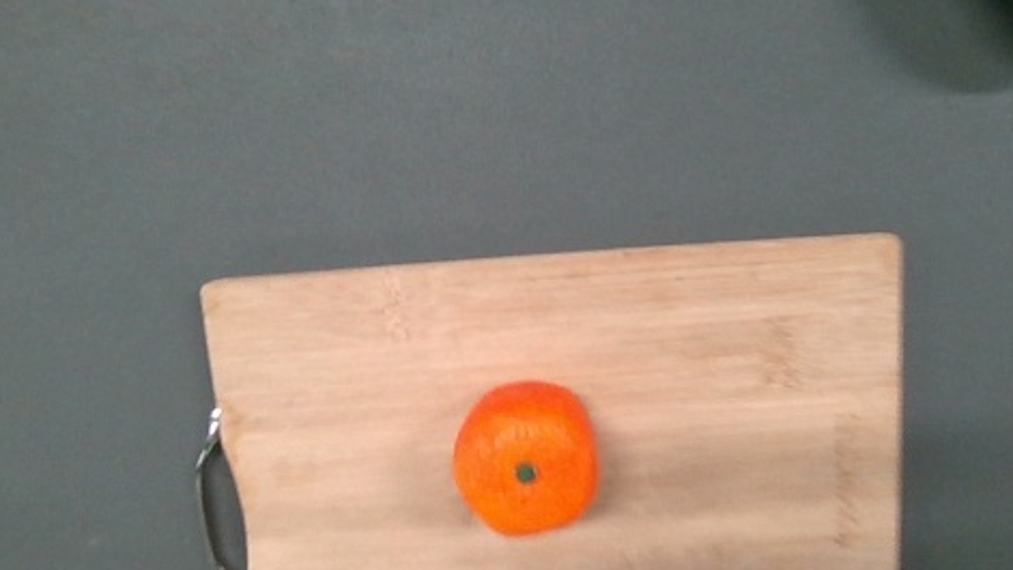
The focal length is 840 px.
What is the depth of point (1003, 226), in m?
0.400
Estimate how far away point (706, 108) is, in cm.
39.1
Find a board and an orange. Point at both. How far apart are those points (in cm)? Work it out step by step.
Board: pixel (732, 366), depth ~ 39.9 cm
Orange: pixel (525, 463), depth ~ 35.2 cm
Offset across the image ~ 10.6 cm
Depth offset = 39.9 - 35.2 = 4.7 cm
Distance = sqrt(offset across the image**2 + depth offset**2) = sqrt(10.6**2 + 4.7**2) = 11.6 cm
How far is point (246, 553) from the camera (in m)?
0.430
